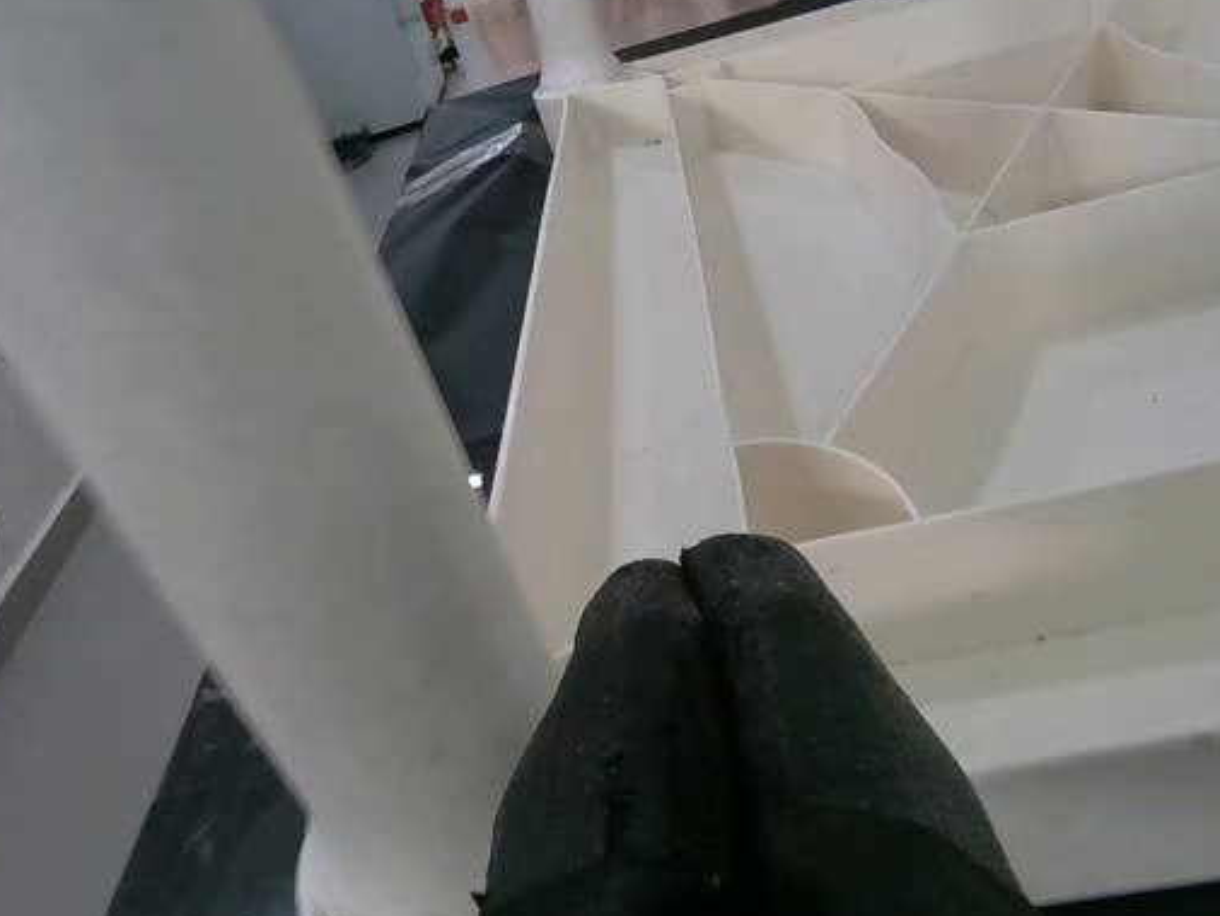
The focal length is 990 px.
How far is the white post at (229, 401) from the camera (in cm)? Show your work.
Actual size ~ 2.9 cm
Edge pixels: (87, 471), (400, 319)
Size in pixels = sqrt((400 - 87)**2 + (471 - 319)**2) = 348 px
Distance = focal length * actual size / size in pixels = 990 * 2.9 / 348 = 8.2 cm
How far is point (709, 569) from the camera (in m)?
0.086
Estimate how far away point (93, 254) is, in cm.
7.4
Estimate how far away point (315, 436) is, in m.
0.082
